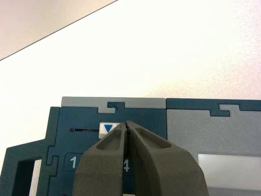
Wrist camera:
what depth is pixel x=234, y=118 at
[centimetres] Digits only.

15.8

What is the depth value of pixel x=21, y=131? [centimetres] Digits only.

24.4

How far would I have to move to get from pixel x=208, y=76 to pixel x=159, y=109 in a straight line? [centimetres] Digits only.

13.9

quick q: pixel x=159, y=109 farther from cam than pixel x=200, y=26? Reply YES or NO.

NO

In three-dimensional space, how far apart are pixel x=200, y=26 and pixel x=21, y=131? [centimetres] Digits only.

31.7

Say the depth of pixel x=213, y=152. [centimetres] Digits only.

15.0

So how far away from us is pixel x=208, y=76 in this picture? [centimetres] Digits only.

26.3

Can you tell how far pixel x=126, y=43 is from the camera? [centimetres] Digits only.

28.5

